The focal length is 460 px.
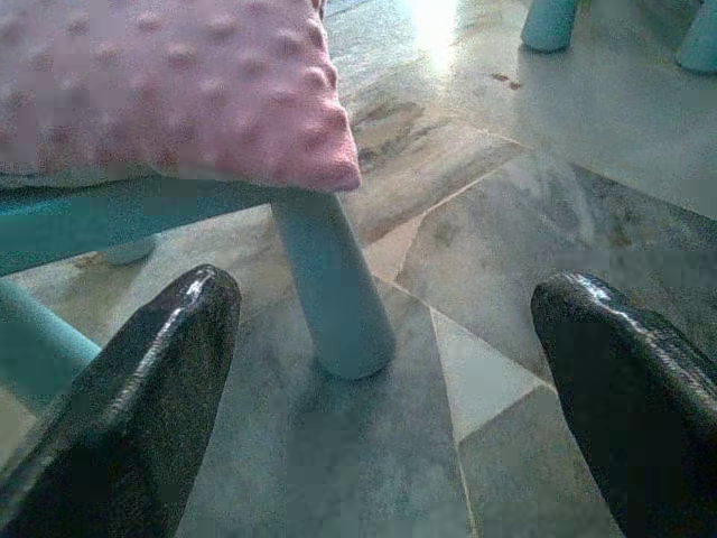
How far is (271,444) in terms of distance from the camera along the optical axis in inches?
18.02

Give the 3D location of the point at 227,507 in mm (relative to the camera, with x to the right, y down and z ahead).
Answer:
(-123, 228, 425)

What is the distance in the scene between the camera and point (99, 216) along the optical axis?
0.268 metres

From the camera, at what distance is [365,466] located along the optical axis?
0.434 m

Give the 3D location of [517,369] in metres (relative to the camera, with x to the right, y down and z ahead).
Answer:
(0.168, 0.111, 0.479)

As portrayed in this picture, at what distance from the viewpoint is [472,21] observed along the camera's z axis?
3.018 ft

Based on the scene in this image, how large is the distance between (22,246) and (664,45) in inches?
39.08

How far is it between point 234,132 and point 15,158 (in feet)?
0.378

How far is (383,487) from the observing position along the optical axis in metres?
0.421

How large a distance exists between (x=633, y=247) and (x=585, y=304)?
1.806ft

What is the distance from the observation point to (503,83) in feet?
2.619

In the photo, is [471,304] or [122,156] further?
[471,304]

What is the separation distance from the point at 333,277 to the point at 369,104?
523 mm

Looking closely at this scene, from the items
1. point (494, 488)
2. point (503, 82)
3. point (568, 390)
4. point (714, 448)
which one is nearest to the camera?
point (714, 448)

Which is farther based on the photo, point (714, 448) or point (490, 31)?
point (490, 31)

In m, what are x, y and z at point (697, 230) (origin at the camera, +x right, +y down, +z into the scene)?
(0.412, -0.043, 0.545)

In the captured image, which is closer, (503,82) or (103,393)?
(103,393)

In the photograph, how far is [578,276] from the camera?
0.090m

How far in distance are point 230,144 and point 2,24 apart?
117mm

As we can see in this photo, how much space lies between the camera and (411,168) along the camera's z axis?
2.305ft

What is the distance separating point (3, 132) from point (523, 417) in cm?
46.0

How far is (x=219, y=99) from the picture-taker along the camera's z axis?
0.208 meters

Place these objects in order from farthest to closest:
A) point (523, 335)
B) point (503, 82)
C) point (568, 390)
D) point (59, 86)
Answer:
1. point (503, 82)
2. point (523, 335)
3. point (59, 86)
4. point (568, 390)
